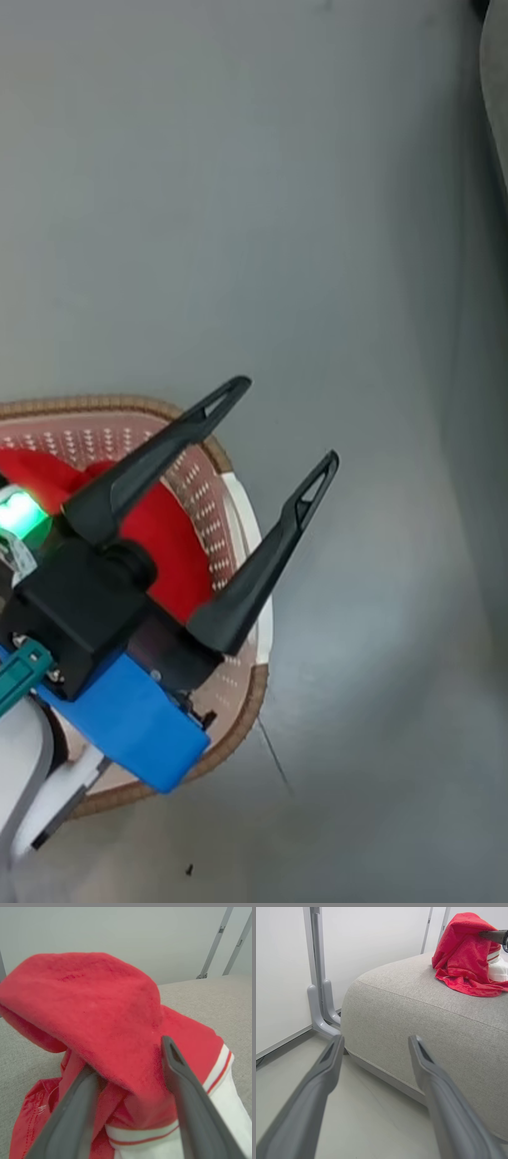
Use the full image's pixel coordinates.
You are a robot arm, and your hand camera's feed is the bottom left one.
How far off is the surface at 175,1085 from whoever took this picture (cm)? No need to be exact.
Roughly 7 cm.
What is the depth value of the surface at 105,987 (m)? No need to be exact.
The camera is 0.10 m from the surface at 105,987.
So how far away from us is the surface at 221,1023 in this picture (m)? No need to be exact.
0.31 m, roughly.
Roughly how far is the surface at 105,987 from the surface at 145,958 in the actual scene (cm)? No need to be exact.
About 70 cm apart.
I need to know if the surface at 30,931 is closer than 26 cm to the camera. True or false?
false
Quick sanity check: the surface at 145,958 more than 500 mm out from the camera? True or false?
true
